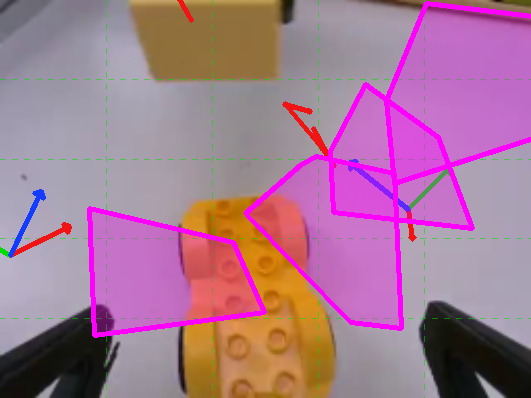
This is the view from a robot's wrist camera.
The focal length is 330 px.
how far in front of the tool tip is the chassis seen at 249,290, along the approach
about 40 mm

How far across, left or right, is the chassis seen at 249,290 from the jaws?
8 mm left

